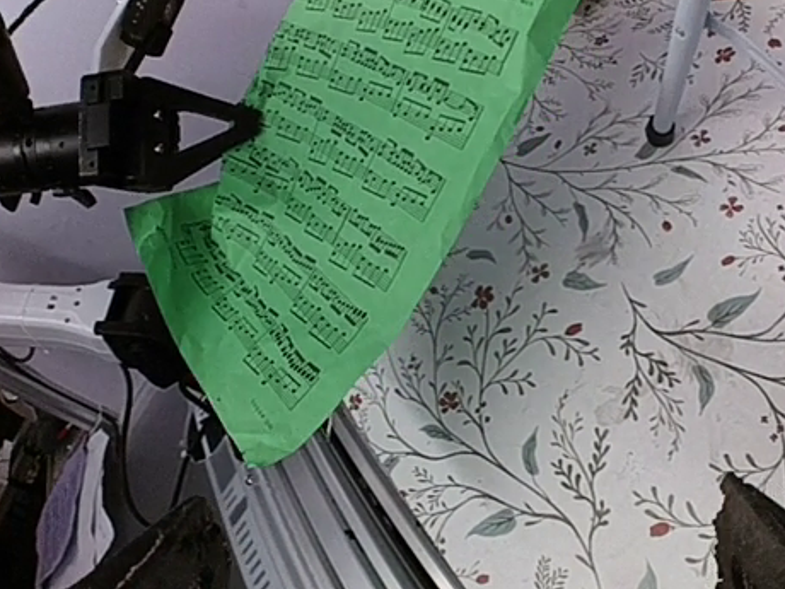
- How far does the camera sit from the green page at (290,270) (cm)? Roughly is fine.
= 32
- Determine whether the green page at (290,270) is positioned to the right of the gripper in the frame.
= No
